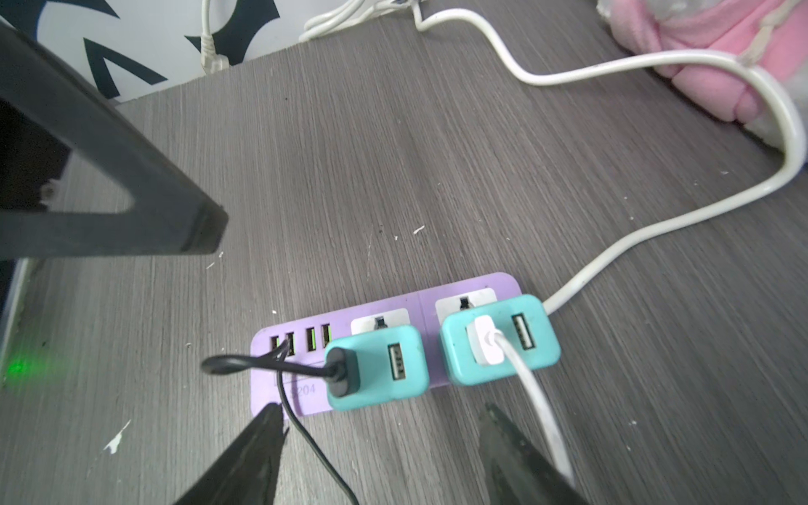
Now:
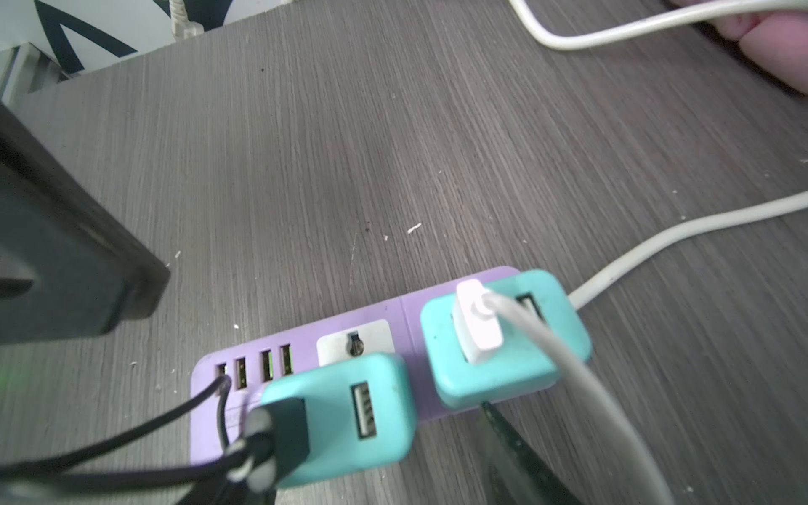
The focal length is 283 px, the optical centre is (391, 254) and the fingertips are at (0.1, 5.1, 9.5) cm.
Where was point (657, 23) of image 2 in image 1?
[610, 65]
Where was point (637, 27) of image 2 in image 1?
[598, 69]
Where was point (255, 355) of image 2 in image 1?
[302, 331]
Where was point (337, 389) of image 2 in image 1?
[379, 346]
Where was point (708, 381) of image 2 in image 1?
[649, 343]
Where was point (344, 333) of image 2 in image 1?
[373, 317]
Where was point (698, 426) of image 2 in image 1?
[641, 376]
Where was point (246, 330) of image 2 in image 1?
[283, 315]
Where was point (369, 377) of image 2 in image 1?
[400, 340]
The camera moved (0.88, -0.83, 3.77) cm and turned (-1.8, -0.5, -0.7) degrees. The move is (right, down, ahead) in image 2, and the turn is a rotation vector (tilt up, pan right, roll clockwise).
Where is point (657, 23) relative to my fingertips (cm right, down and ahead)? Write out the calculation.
In image 1: (610, 65)
Lens distortion: small
Without the rotation = (610, 65) rotated by (1.8, 0.5, 0.7) degrees = (621, 53)
Disparity in x = 621 − 657 = -36 px
Pixels from centre = 621 − 391 = 230 px
Depth = (focal length × move right − pixels from centre × move ahead) / disparity = (283 × 0.88 − 230 × 3.77) / (-36) = (249.04 − 867.1) / (-36) = -618.06 / (-36) = 17.2 cm
Right of the camera ≈ 16.3 cm
Down from the camera ≈ -13.1 cm
Offset = (right, down, depth) − fingertips = (16.3, -13.1, 17.2) − (0.1, 5.1, 9.5) = (16.2, -18.2, 7.7) cm
Between the fingers? no
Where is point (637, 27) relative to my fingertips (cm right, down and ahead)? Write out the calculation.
In image 1: (598, 69)
Lens distortion: small
Without the rotation = (598, 69) rotated by (1.8, 0.5, 0.7) degrees = (609, 57)
Disparity in y = 57 − 27 = 30 px
Pixels from centre = 57 − 254 = -197 px
Depth = (focal length × move down − pixels from centre × move ahead) / disparity = (283 × (-0.83) − (-197) × 3.77) / 30 = (-234.89 − (-742.69)) / 30 = 507.8 / 30 = 16.9 cm
Right of the camera ≈ 14.8 cm
Down from the camera ≈ -12.6 cm
Offset = (right, down, depth) − fingertips = (14.8, -12.6, 16.9) − (0.1, 5.1, 9.5) = (14.7, -17.7, 7.4) cm
Between the fingers? no
